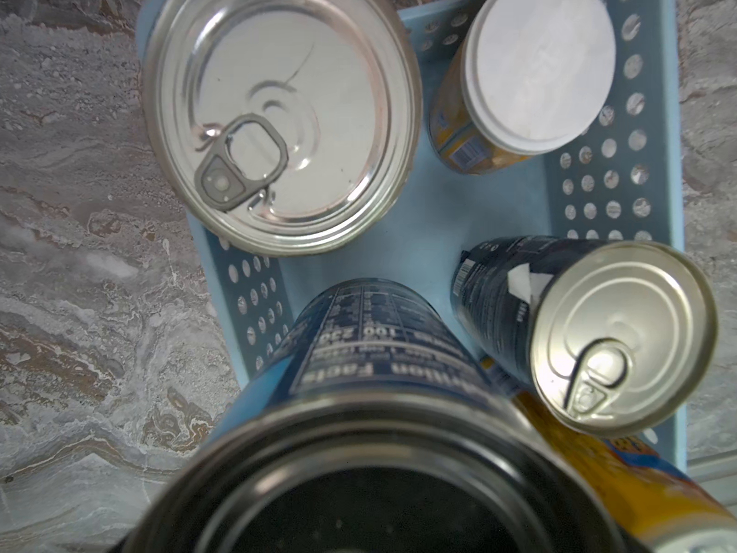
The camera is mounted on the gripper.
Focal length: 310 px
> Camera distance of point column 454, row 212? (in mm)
212 mm
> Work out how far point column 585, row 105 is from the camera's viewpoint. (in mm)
131 mm
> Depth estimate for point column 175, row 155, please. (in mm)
96 mm
